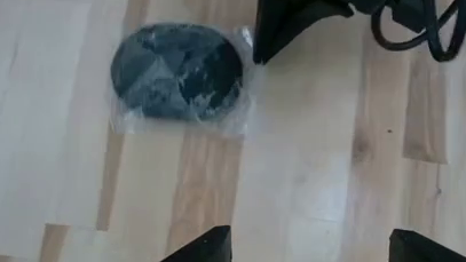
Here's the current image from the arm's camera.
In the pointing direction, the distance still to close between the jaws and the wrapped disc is 19 centimeters.
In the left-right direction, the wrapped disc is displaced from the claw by 8 centimeters to the left.
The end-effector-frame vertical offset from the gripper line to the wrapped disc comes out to 3 centimeters up.
